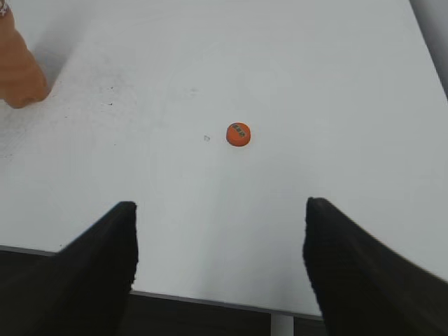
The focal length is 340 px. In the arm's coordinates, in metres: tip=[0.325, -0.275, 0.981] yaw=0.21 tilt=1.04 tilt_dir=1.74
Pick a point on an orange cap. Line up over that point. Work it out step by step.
Orange cap: at (239, 131)
Where the gripper would land: (202, 330)
Offset right in the image ≈ 0.040 m
Offset up in the image ≈ 0.212 m
Image right, in the arm's axes = (cos(yaw), sin(yaw)) = (cos(0.21), sin(0.21)) = (0.978, 0.208)
Image up, in the arm's axes = (-sin(yaw), cos(yaw)) = (-0.208, 0.978)
Move = offset right × image right + offset up × image up = 0.040 × (0.978, 0.208) + 0.212 × (-0.208, 0.978) = (-0.005, 0.216) m
Target = tip + move = (0.325, -0.275) + (-0.005, 0.216) = (0.320, -0.059) m
Distance to move = √((-0.005)² + 0.216²) = 0.216 m
Lined up before moving (within 0.02 m)? 0.216 ≥ 0.02, so no
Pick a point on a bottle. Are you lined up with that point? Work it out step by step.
Bottle: at (24, 87)
Where the gripper would land: (202, 330)
Offset right in the image ≈ -0.214 m
Offset up in the image ≈ 0.256 m
Image right, in the arm's axes = (cos(yaw), sin(yaw)) = (cos(0.21), sin(0.21)) = (0.978, 0.208)
Image up, in the arm's axes = (-sin(yaw), cos(yaw)) = (-0.208, 0.978)
Move = offset right × image right + offset up × image up = -0.214 × (0.978, 0.208) + 0.256 × (-0.208, 0.978) = (-0.263, 0.206) m
Target = tip + move = (0.325, -0.275) + (-0.263, 0.206) = (0.062, -0.069) m
Distance to move = √((-0.263)² + 0.206²) = 0.334 m
Lined up (within 0.02 m)? 0.334 ≥ 0.02, so no
